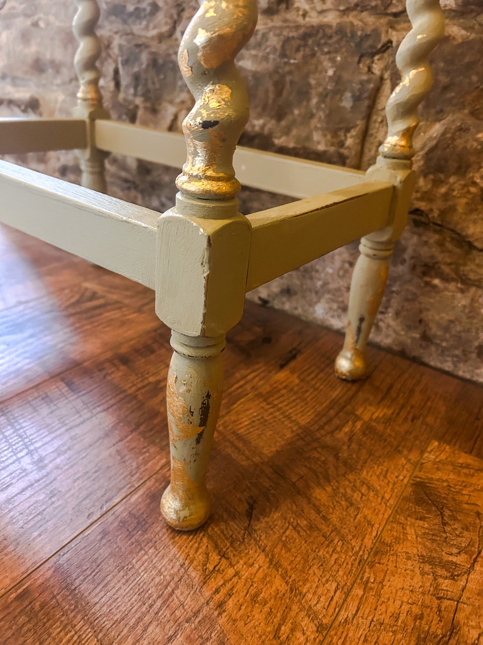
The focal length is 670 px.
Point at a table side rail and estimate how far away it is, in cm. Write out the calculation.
Pixel: (314, 228)
Opposite edges: (250, 258), (393, 191)
Apparent span = sqrt((393 - 250)^2 + (258 - 191)^2) = 158 px
True span ≈ 11.4 cm
Distance from the camera = focal length * true span / apparent span = 670 * 11.4 / 158 = 48.3 cm
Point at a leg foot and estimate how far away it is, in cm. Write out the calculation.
Pixel: (192, 426)
Opposite edges: (184, 529), (198, 337)
Apparent span = sqrt((198 - 184)^2 + (529 - 337)^2) = 193 px
True span ≈ 13.0 cm
Distance from the camera = focal length * true span / apparent span = 670 * 13.0 / 193 = 45.1 cm
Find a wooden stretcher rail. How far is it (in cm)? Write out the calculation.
Pixel: (244, 160)
Opposite edges: (95, 133), (358, 183)
Apparent span = sqrt((358 - 95)^2 + (183 - 133)^2) = 268 px
True span ≈ 27.2 cm
Distance from the camera = focal length * true span / apparent span = 670 * 27.2 / 268 = 68.0 cm
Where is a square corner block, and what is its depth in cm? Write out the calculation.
Pixel: (201, 273)
Opposite edges: (197, 335), (205, 219)
Apparent span = sqrt((205 - 197)^2 + (335 - 219)^2) = 116 px
True span ≈ 7.1 cm
Distance from the camera = focal length * true span / apparent span = 670 * 7.1 / 116 = 41.0 cm
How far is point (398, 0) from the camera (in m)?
0.64
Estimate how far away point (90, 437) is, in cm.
57.3
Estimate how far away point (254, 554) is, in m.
0.48
